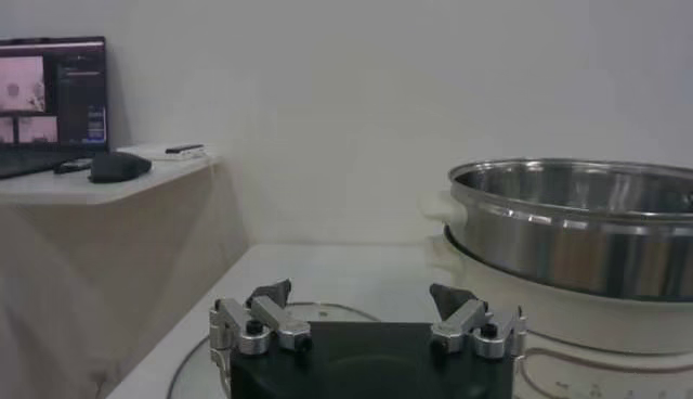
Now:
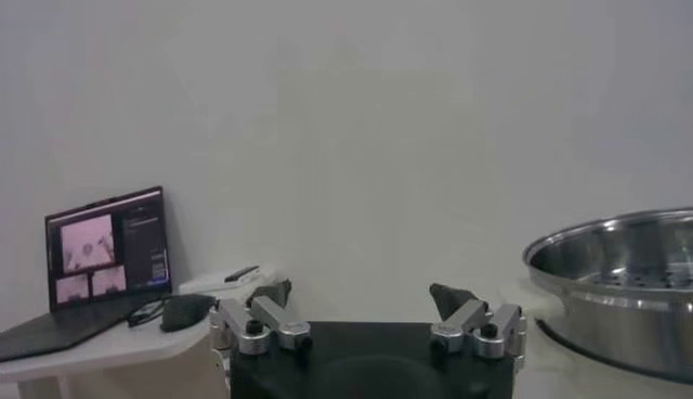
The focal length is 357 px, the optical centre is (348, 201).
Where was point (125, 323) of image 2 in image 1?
[50, 171]
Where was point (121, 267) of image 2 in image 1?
[53, 118]
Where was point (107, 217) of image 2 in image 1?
[39, 59]
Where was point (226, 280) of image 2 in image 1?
[167, 151]
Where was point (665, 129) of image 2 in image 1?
[613, 92]
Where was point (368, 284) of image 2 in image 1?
[309, 183]
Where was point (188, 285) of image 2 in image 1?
[127, 150]
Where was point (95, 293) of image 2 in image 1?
[21, 140]
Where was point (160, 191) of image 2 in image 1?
[103, 43]
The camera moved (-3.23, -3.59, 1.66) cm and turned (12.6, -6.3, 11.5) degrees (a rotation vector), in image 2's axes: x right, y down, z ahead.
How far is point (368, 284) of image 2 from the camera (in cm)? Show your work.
Match in image 1: (309, 183)
Lens distortion: small
Corrected for the turn = (309, 183) rotated by (-12.6, 6.3, -11.5) degrees = (353, 266)
Disparity in y = 266 − 284 = -18 px
Pixels from centre = 266 − 201 = 65 px
Depth = (focal length × move down − pixels from centre × move ahead) / disparity = (357 × (-3.59) − 65 × 1.66) / (-18) = (-1281.63 − 107.9) / (-18) = -1389.53 / (-18) = 77.2 cm
